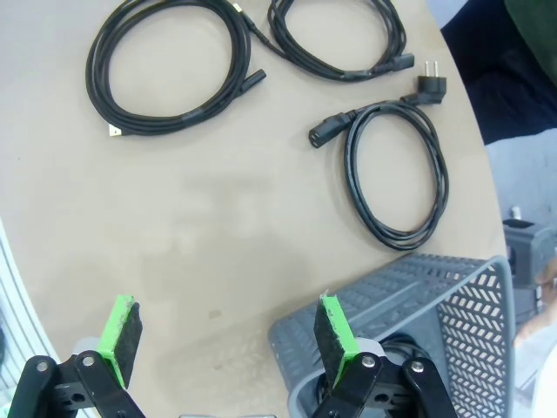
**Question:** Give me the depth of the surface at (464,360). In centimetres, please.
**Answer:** 32.4 cm

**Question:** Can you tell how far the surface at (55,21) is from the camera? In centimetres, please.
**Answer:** 24.5 cm

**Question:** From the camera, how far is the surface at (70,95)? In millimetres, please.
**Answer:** 258 mm

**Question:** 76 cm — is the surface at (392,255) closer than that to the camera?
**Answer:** Yep

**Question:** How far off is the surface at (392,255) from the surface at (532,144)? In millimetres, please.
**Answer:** 2001 mm

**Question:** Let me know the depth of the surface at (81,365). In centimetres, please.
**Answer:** 7.2 cm

